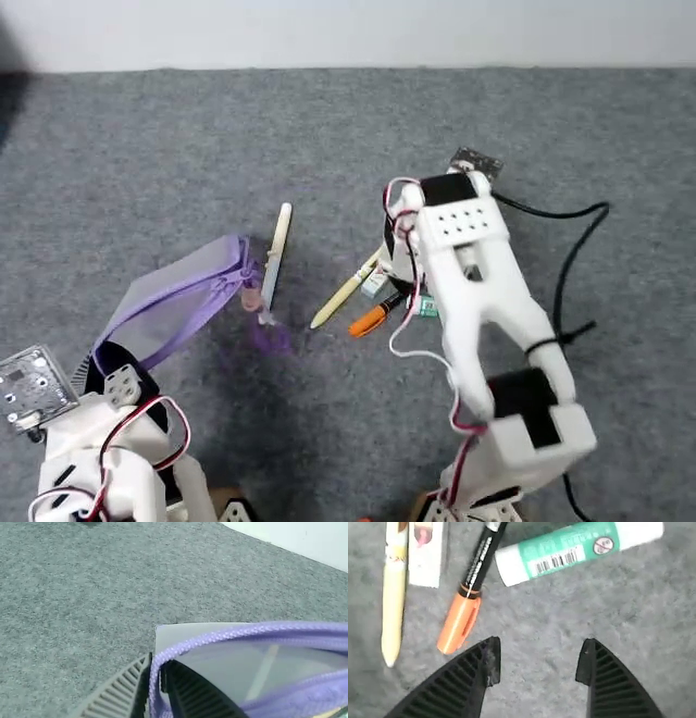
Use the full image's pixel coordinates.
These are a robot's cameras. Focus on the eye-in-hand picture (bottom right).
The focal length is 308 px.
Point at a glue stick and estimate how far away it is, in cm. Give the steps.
Position in the image: (578, 543)
Edge pixels: (573, 524), (585, 559)
Size in pixels = sqrt((585 - 573)^2 + (559 - 524)^2) = 37 px
True size ≈ 1.8 cm
Depth = focal length * true size / size in pixels = 308 * 1.8 / 37 = 15.0 cm
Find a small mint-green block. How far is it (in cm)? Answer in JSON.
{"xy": [429, 522], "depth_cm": 14.7}
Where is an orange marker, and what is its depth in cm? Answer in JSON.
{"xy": [489, 549], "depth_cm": 16.1}
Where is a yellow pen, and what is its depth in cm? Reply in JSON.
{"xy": [395, 549], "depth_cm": 15.9}
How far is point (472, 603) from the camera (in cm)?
17.1
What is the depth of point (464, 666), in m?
0.111
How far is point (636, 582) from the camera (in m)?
0.177
